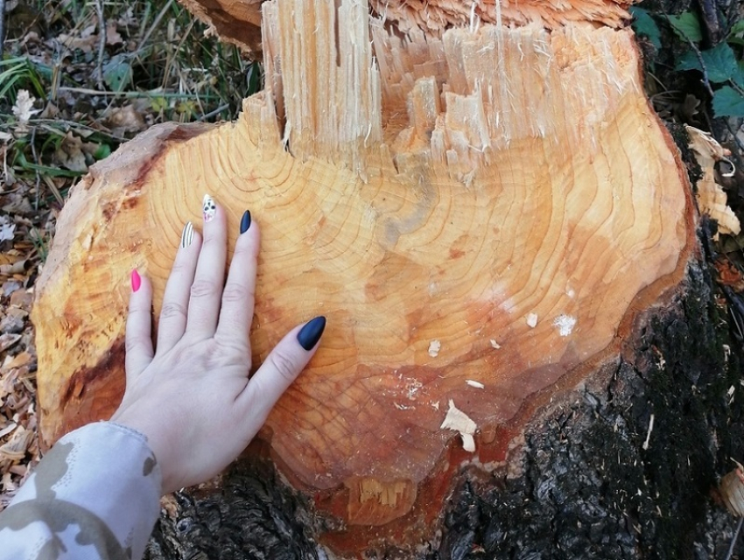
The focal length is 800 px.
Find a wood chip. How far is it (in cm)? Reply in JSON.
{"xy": [460, 426], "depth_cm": 50.5}
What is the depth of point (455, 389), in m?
0.51
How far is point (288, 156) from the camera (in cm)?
57.0
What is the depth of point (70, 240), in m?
0.61
